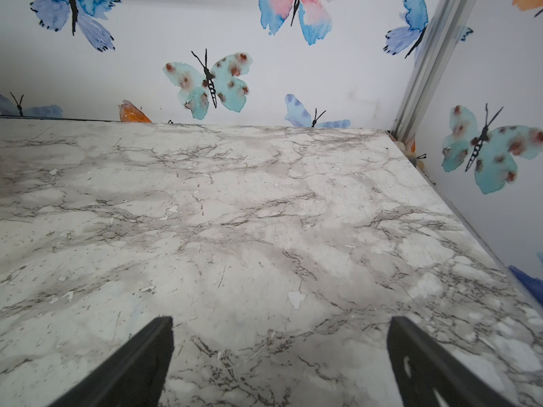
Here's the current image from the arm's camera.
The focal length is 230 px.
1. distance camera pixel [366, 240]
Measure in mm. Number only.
245
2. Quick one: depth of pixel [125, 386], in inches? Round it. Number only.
3
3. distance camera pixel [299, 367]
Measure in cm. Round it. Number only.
16
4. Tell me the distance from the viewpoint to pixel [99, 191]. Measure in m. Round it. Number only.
0.28
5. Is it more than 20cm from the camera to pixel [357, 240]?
Yes.
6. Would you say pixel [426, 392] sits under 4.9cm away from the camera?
No.
